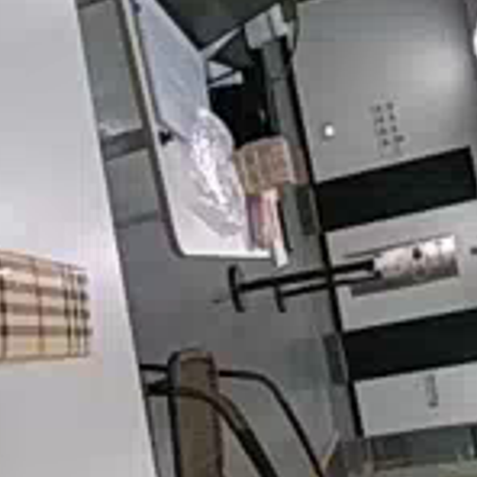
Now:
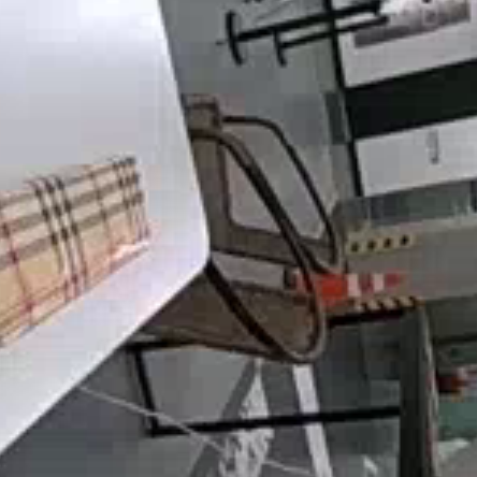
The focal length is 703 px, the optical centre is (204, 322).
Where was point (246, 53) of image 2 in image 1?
[247, 302]
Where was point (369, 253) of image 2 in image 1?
out of view
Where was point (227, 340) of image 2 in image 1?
out of view
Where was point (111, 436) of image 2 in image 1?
out of view
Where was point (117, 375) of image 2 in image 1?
out of view
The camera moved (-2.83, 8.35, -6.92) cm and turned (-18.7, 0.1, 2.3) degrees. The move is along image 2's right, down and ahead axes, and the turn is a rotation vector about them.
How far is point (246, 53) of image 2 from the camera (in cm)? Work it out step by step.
Same point in image 1: (247, 302)
Lens distortion: small
With the camera's turn undone = (247, 302) rotated by (18.7, -0.1, -2.3) degrees = (243, 60)
Shift in y = 60 - 53 = 7 px, too small to triangulate
Depth ≈ 511.0 cm
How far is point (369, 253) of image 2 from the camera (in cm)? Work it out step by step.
Same point in image 1: out of view, so can't triangulate
Depth ≈ 827.6 cm
